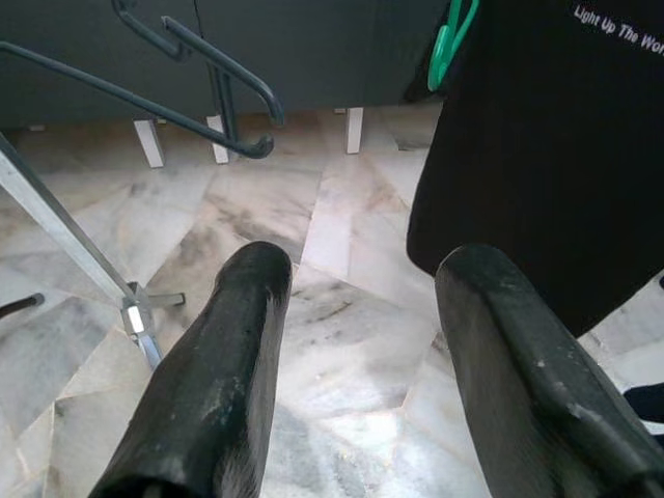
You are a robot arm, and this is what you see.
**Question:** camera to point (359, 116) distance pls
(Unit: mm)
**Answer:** About 1232 millimetres.

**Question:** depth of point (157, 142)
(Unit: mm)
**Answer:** About 1179 millimetres.

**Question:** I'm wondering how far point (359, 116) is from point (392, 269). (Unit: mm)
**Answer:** About 492 millimetres.

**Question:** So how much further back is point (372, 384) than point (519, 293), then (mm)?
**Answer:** About 757 millimetres.

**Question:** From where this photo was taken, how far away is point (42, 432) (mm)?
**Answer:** About 759 millimetres.

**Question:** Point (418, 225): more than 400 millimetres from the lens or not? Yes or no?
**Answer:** Yes.

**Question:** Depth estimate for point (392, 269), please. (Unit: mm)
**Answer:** About 1025 millimetres.

